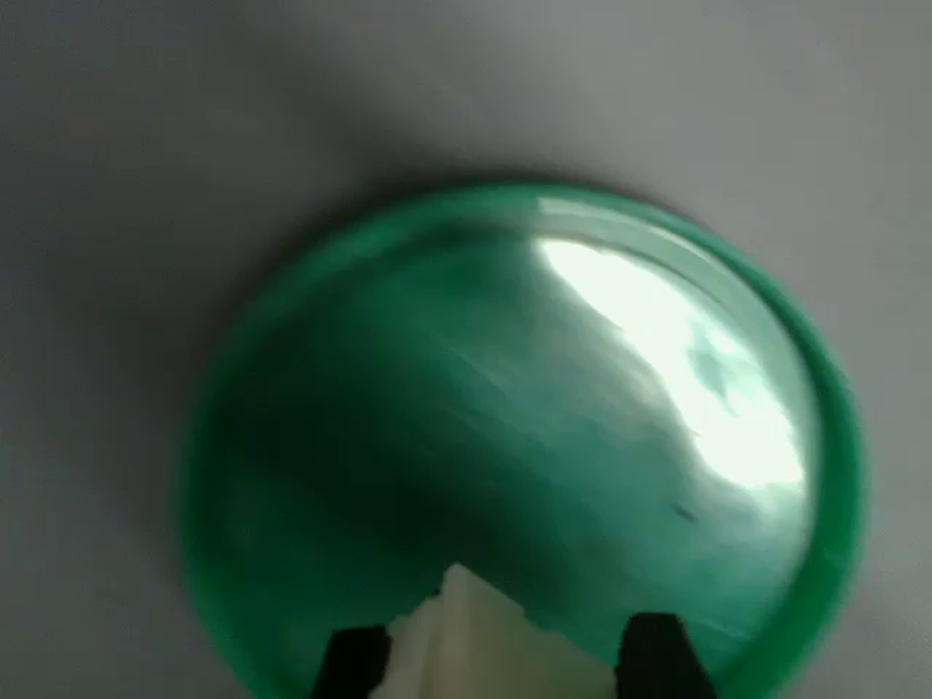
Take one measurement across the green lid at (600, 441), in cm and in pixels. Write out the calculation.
Actual size ≈ 9.2 cm
Endpoints: (191, 441), (858, 441)
Size in the image = 858 − 191 = 667 px
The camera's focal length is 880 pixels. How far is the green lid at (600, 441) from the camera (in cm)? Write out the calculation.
Distance = focal length × actual size / size in the image = 880 × 9.2 / 667 = 12.1 cm
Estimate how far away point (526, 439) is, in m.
0.122
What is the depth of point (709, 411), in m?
0.122
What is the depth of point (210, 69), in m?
0.107
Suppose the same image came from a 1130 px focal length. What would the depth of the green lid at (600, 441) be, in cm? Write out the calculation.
Distance = focal length × actual size / size in the image = 1130 × 9.2 / 667 = 15.6 cm
